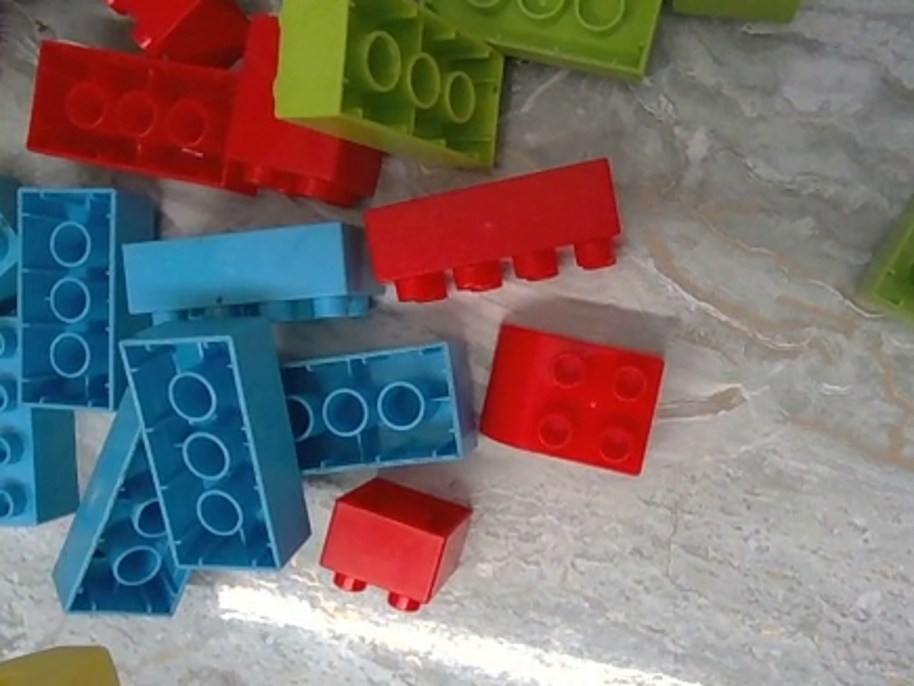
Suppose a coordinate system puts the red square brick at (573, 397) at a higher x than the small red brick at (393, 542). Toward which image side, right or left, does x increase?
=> Right
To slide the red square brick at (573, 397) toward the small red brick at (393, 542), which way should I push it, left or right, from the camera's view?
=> Left
